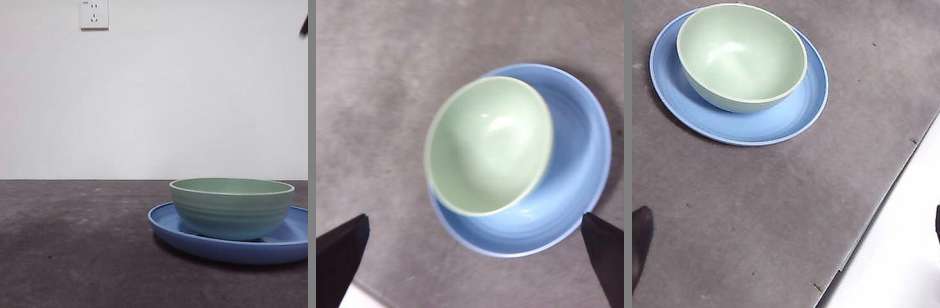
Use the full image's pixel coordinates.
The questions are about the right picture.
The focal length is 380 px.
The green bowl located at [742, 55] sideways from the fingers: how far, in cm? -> 6.6cm left.
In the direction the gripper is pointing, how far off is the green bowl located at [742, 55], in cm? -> Roughly 36.1cm.
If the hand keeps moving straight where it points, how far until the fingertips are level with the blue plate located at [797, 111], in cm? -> Roughly 31.6cm.
